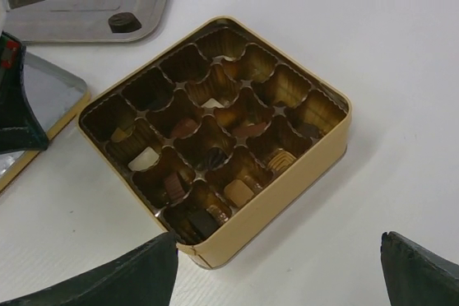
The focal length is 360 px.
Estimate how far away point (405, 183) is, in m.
0.320
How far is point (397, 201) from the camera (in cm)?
31.3
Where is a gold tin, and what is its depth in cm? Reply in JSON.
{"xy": [224, 82], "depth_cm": 33.8}
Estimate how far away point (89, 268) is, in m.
0.308
